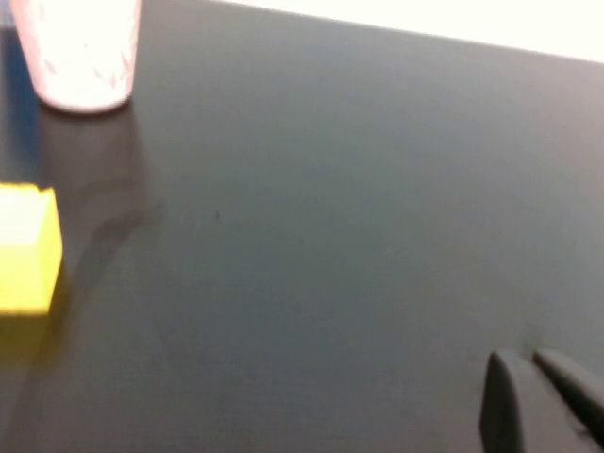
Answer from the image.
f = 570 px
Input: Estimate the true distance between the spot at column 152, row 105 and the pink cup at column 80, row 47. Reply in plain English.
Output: A string stretched from the spot at column 152, row 105 to the pink cup at column 80, row 47 would measure 5.8 cm.
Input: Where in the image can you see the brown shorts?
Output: I can't see the brown shorts here.
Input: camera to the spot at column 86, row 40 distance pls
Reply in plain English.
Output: The distance between the lens and the spot at column 86, row 40 is 33.4 cm.
